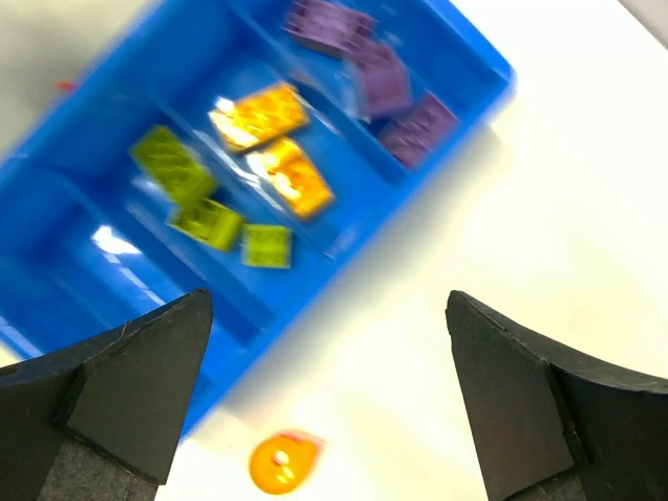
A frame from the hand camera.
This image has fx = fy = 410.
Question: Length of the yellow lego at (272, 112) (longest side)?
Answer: around 66 mm

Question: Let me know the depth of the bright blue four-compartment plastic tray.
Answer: around 330 mm

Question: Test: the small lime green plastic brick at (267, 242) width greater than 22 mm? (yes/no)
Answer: yes

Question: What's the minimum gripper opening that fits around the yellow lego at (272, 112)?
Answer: around 37 mm

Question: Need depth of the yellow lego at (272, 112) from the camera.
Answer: around 314 mm

